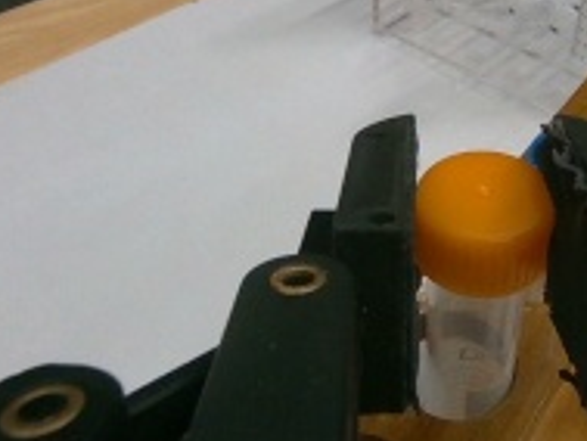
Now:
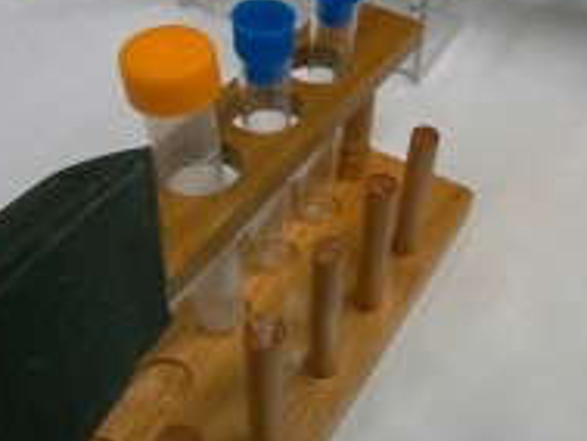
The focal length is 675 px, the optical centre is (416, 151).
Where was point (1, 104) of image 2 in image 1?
[169, 158]
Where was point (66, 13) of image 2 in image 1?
[235, 45]
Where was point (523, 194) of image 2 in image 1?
out of view
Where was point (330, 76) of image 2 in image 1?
out of view
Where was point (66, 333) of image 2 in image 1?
on the gripper
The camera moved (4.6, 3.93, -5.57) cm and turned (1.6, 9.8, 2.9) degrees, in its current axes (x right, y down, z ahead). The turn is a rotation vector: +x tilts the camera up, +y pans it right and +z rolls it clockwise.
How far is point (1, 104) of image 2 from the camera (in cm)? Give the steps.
In image 1: (169, 158)
Lens distortion: small
Without the rotation = (169, 158) rotated by (-1.6, -9.8, -2.9) degrees = (29, 195)
Disparity in y = 195 - 104 = 91 px
Pixels from centre = 195 - 151 = 44 px
Depth = (focal length * move down - pixels from centre * move ahead) / disparity = (675 * 3.93 - 44 * (-5.57)) / 91 = (2652.75 - (-245.08)) / 91 = 2897.83 / 91 = 31.8 cm
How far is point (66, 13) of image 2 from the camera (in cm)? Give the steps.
In image 1: (235, 45)
Lens distortion: small
Without the rotation = (235, 45) rotated by (-1.6, -9.8, -2.9) degrees = (100, 71)
Disparity in y = 71 - 13 = 58 px
Pixels from centre = 71 - 151 = -80 px
Depth = (focal length * move down - pixels from centre * move ahead) / disparity = (675 * 3.93 - (-80) * (-5.57)) / 58 = (2652.75 - 445.6) / 58 = 2207.15 / 58 = 38.1 cm
